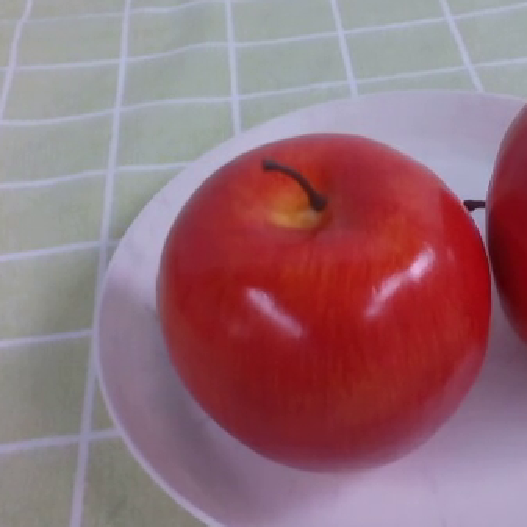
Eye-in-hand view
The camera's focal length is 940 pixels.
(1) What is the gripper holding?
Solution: Nothing visible; no gripper in view
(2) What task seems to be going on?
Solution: Unclear; perhaps picking up fruit
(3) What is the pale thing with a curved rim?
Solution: A white plate
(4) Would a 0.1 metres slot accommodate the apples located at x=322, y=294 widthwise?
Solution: yes
